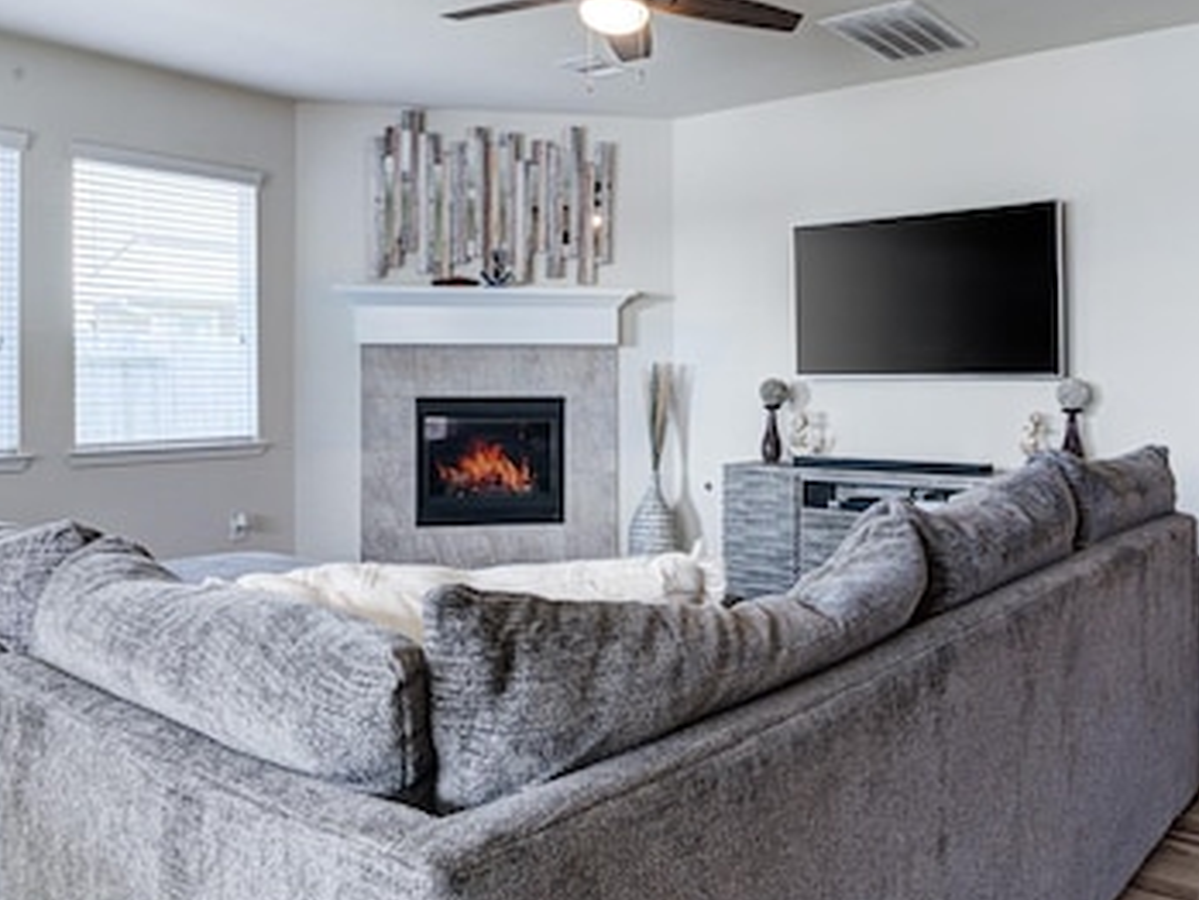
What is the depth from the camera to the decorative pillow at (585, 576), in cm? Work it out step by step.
Edges: (464, 583), (707, 572)
True size across the view ≈ 38.9 cm
Size in the image = √((707 - 464)² + (583 - 572)²) = 243 px
Focal length ≈ 1070 px
Depth = focal length × true size / size in the image = 1070 × 38.9 / 243 = 171.3 cm
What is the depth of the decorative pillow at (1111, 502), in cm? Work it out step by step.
Edges: (1073, 498), (1175, 476)
True size across the view ≈ 25.0 cm
Size in the image = √((1175 - 1073)² + (498 - 476)²) = 104 px
Depth = focal length × true size / size in the image = 1070 × 25.0 / 104 = 257.2 cm
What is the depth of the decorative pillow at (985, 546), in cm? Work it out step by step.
Edges: (926, 558), (1076, 502)
True size across the view ≈ 30.0 cm
Size in the image = √((1076 - 926)² + (558 - 502)²) = 160 px
Depth = focal length × true size / size in the image = 1070 × 30.0 / 160 = 200.6 cm
